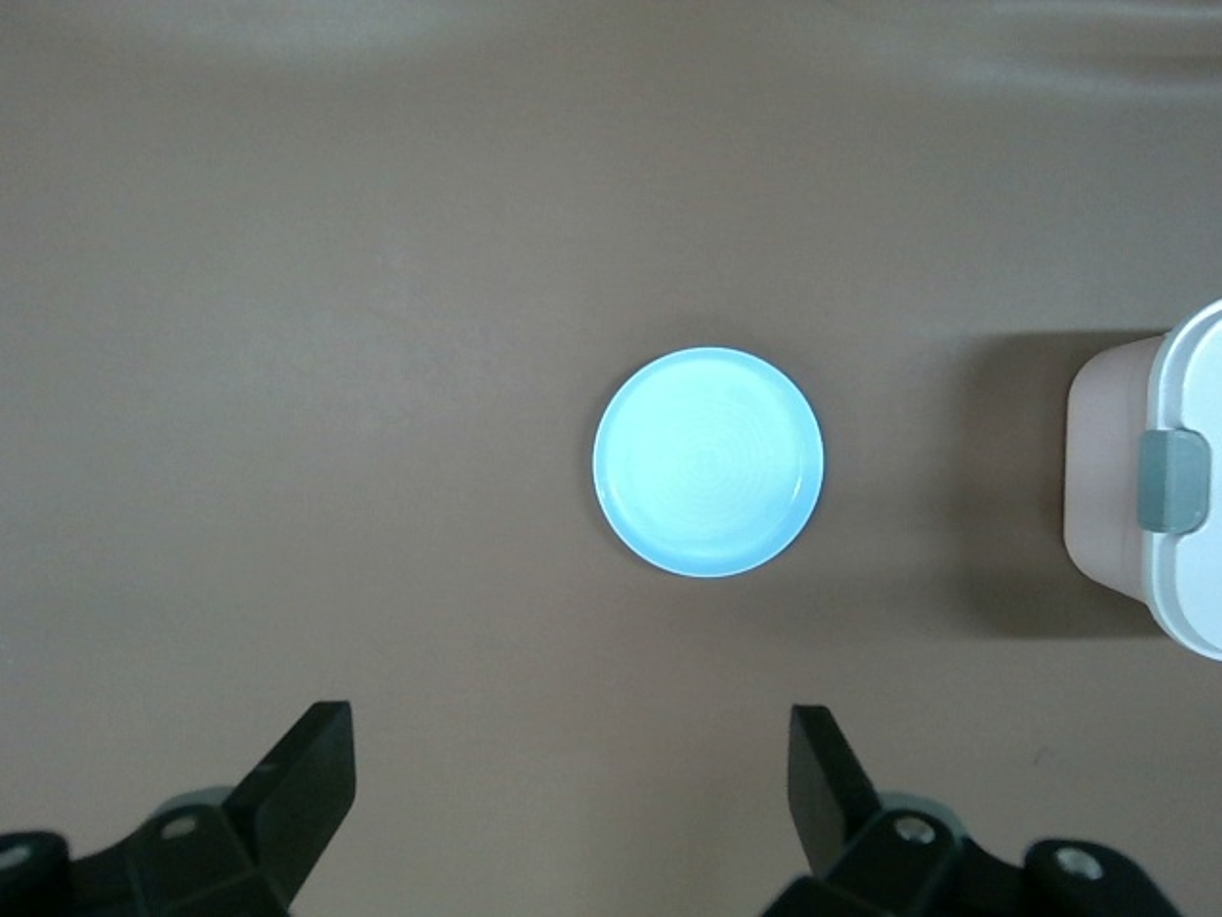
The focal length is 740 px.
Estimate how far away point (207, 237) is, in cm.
60.0
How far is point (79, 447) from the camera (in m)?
0.61
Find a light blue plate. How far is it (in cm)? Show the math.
Position in the image: (711, 440)
Opposite edges: (594, 462), (823, 462)
Apparent size = 823 - 594 = 229 px
True size ≈ 18.6 cm
Depth = focal length * true size / apparent size = 740 * 18.6 / 229 = 60.1 cm
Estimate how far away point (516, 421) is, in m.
0.61
